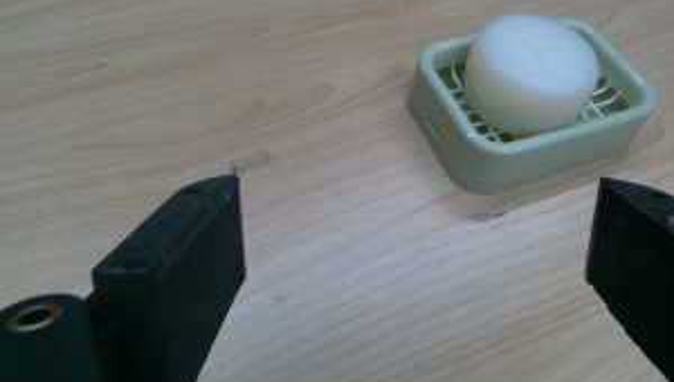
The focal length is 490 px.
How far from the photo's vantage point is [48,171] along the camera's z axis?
0.809 ft

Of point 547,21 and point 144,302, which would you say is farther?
point 547,21

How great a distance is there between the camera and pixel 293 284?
0.220 metres

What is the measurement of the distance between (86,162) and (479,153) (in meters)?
0.194

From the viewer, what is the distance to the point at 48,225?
9.07 inches

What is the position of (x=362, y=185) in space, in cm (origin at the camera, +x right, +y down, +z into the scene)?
(1.4, -0.3, 25.1)

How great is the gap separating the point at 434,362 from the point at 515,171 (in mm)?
103

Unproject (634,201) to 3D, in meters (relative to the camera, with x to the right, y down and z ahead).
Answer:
(0.052, 0.002, 0.082)

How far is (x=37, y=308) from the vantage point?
0.219 ft

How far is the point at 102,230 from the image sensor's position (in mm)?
231

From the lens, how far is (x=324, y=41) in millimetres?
311

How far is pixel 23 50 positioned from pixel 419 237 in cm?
25.1

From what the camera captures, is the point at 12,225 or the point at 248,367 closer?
the point at 248,367

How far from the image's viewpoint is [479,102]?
24.5 cm

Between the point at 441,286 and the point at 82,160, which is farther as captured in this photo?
the point at 82,160

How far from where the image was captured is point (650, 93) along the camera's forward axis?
0.254 m

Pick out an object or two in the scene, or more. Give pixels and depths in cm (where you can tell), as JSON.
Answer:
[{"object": "tiny clear scrap", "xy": [250, 165]}, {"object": "round white soap bar", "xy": [533, 73], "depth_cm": 22.9}, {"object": "pale green slatted soap dish", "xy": [477, 162], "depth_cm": 23.7}]

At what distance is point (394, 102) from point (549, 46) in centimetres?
9.0
